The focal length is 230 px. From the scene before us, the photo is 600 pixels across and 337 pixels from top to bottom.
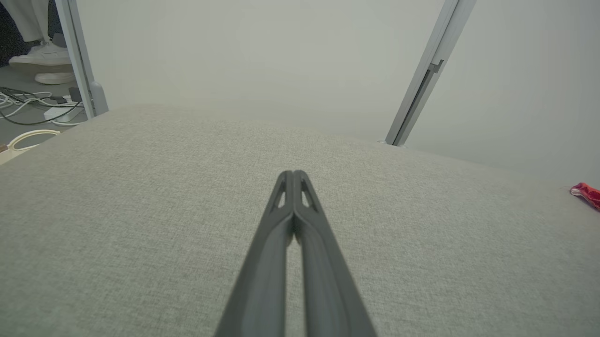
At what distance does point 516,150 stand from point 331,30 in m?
0.70

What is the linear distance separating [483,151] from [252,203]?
32.15 inches

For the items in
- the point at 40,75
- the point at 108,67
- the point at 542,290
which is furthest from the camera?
the point at 40,75

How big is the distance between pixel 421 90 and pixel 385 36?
19.0 cm

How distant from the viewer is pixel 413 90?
2.177ft

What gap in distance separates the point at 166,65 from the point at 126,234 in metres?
0.68

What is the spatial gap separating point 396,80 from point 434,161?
341 mm

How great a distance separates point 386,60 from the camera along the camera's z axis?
2.055 feet

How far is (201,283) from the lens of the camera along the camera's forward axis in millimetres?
172

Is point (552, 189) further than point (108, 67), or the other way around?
point (108, 67)

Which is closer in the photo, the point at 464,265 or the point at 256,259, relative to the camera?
the point at 256,259

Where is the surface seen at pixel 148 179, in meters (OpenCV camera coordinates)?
(-0.165, 0.019, 0.253)

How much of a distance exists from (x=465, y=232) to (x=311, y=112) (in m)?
0.56

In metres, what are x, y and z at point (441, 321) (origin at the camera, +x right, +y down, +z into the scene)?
(0.113, 0.126, 0.177)

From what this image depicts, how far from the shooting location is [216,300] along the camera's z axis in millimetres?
164

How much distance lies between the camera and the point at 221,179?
0.27 m

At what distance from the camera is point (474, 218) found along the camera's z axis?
27.8cm

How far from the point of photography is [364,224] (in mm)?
242

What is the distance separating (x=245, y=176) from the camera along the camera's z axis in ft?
0.92

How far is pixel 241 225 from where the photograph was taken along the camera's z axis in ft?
0.72

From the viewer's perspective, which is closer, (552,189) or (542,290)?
(542,290)

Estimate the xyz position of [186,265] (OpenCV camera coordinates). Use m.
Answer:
(-0.088, 0.082, 0.181)

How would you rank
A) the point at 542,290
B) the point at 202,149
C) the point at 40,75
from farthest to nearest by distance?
the point at 40,75
the point at 202,149
the point at 542,290
